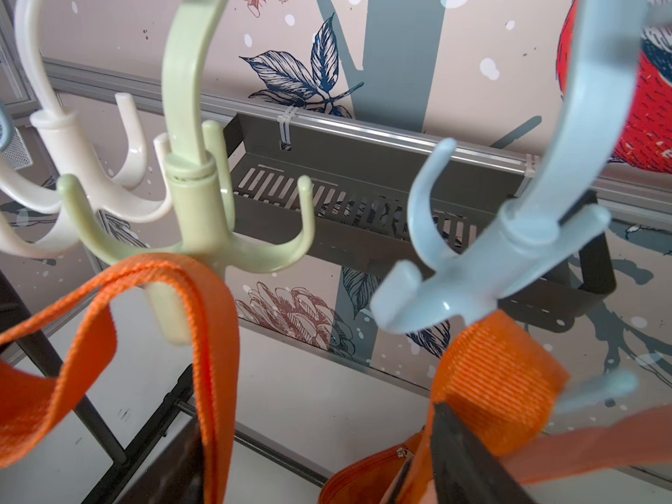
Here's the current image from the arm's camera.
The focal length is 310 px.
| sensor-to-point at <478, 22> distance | 0.320m |
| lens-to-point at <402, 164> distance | 0.359m |
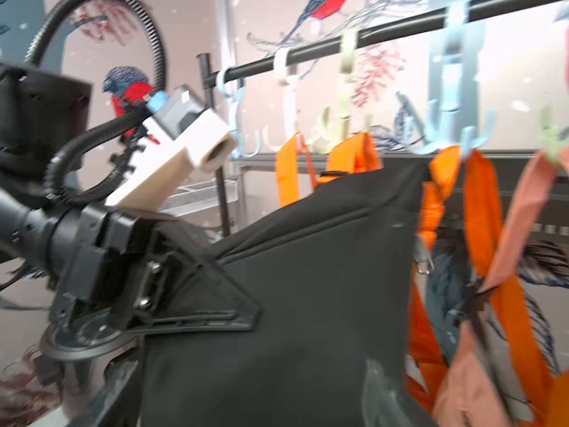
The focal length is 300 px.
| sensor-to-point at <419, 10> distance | 0.613m |
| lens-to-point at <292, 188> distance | 0.407m |
